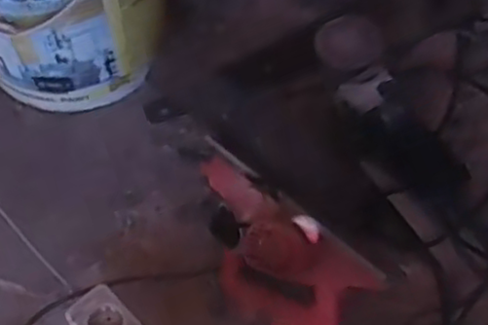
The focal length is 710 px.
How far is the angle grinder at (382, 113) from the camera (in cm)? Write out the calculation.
Endpoints: (327, 22), (446, 213)
Physical span ~ 29.0 cm
Apparent span = sqrt((446 - 327)**2 + (213 - 22)**2) = 225 px
Distance = focal length * physical span / apparent span = 710 * 29.0 / 225 = 91.5 cm
